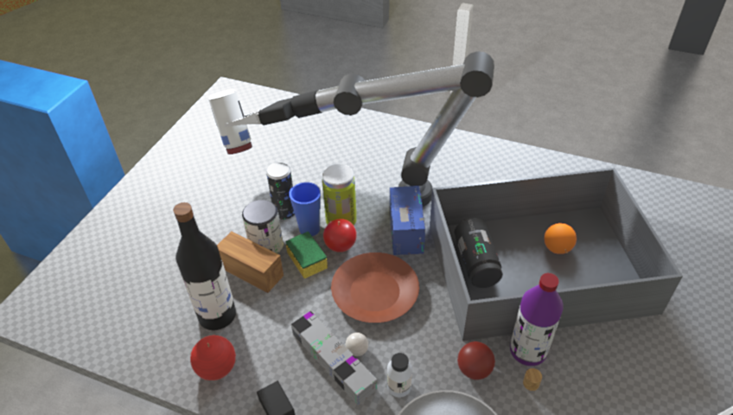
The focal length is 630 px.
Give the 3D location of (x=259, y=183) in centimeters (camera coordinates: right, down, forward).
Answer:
(-25.8, -5.7, 151.2)

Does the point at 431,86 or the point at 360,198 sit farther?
the point at 360,198

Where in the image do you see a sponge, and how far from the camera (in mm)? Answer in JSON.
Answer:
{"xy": [306, 254], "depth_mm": 1302}

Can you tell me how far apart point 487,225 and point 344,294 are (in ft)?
1.208

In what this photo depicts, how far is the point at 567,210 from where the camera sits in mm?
1418

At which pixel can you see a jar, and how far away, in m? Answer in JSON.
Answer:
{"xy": [228, 113], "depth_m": 1.378}

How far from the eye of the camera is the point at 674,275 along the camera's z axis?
1.141m

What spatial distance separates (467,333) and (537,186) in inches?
14.79

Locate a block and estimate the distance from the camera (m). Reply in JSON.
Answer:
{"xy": [251, 261], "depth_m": 1.255}

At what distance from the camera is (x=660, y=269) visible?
1.201 metres

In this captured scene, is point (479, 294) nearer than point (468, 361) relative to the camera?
No

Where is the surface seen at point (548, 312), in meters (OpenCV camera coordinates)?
(0.303, 0.175, 1.042)

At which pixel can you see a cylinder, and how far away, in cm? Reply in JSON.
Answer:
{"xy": [532, 379], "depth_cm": 109.9}

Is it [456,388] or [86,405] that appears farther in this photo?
[86,405]

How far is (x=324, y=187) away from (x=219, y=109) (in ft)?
0.973

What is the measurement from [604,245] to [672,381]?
1.065 ft

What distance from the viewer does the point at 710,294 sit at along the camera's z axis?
4.121ft

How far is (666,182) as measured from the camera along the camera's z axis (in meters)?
1.484

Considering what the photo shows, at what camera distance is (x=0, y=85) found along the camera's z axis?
1.787 m

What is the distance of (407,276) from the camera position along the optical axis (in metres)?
1.286

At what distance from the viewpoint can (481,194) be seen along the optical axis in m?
1.341
